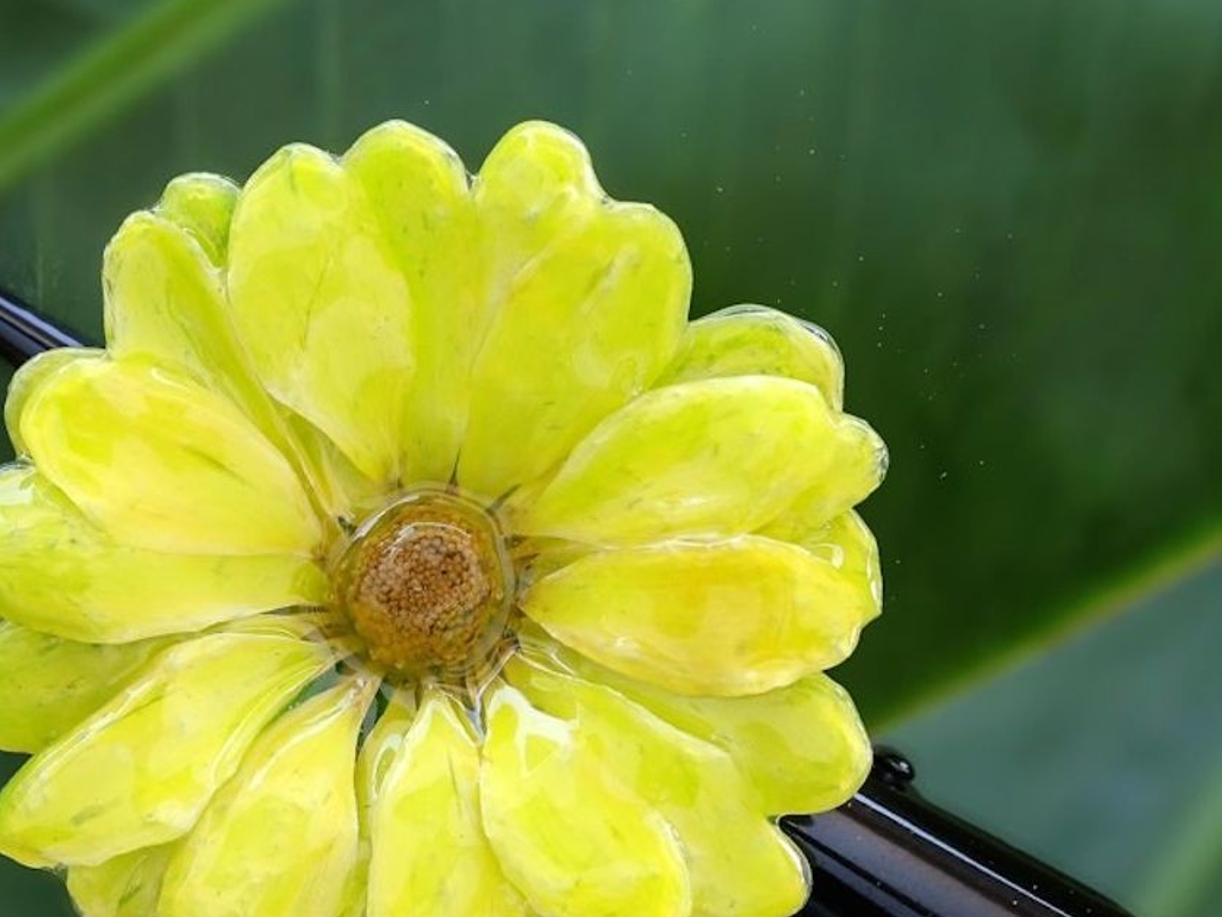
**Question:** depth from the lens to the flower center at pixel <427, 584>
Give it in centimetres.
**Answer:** 13.8 centimetres

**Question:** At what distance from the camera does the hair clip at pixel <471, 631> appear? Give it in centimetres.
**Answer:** 14.0 centimetres

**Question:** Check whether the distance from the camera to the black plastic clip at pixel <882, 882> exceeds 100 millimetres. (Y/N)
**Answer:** Y

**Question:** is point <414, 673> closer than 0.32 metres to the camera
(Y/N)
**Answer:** Y

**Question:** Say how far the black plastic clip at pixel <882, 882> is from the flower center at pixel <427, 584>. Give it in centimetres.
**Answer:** 3.4 centimetres

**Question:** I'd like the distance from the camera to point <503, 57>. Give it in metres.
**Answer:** 0.166 metres

